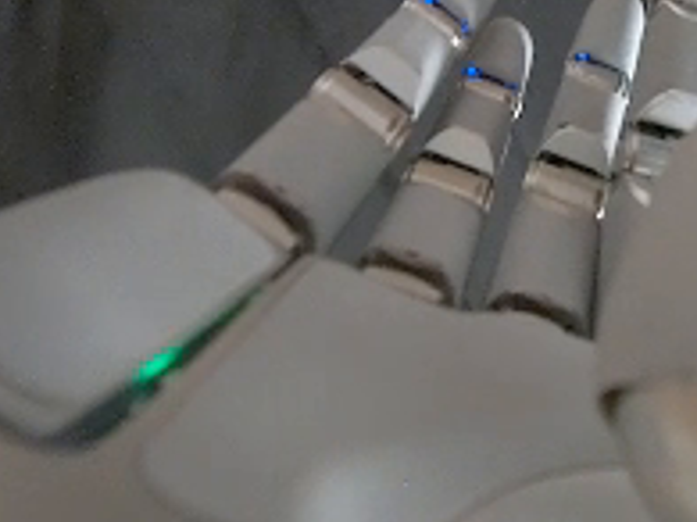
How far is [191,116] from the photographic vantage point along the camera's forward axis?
526 millimetres

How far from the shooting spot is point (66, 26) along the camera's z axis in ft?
1.660

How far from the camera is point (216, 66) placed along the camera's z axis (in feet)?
1.737

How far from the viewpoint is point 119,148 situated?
0.517 metres

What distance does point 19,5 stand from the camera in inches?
19.70

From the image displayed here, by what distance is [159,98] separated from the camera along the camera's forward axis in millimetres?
522

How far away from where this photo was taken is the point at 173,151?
1.721 feet
